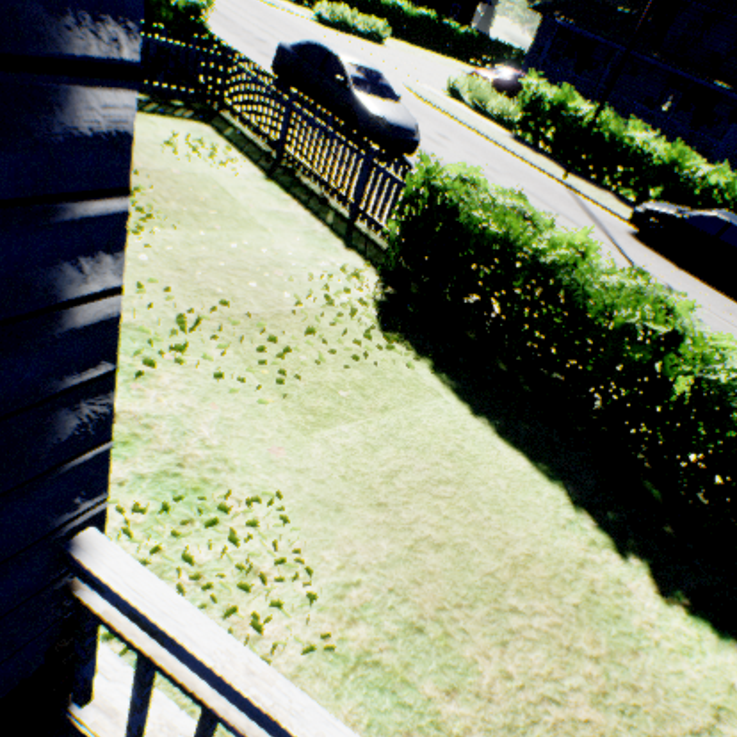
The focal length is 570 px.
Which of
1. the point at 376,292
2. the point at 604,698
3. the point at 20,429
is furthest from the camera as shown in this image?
the point at 376,292

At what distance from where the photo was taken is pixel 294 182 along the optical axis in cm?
1107

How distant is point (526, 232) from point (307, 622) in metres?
5.45

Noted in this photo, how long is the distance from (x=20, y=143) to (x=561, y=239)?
24.3ft

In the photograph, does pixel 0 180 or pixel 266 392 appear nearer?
pixel 0 180

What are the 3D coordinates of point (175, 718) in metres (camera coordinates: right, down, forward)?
(-0.76, 1.40, 2.24)

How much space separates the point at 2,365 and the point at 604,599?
5.04 metres

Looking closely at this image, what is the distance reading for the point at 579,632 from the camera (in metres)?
4.42

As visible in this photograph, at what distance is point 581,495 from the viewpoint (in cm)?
593

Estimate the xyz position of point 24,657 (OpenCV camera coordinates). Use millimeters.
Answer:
(-1054, 897, 1776)

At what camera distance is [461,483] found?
18.1 ft

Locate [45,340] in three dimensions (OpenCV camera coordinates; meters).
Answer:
(-0.66, -0.05, 1.24)

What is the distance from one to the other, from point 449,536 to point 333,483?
112 centimetres

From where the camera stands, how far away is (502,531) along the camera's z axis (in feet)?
16.8

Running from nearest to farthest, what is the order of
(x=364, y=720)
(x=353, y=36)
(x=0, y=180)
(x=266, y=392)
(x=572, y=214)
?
(x=0, y=180) < (x=364, y=720) < (x=266, y=392) < (x=572, y=214) < (x=353, y=36)

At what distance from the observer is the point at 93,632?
1.90 metres

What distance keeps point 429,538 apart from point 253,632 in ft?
5.65

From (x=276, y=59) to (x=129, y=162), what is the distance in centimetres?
1716

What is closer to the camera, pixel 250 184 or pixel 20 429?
pixel 20 429

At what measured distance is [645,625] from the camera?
4693 mm

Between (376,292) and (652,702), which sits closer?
(652,702)

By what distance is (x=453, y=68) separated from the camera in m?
42.0

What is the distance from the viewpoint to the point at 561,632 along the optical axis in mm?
4371
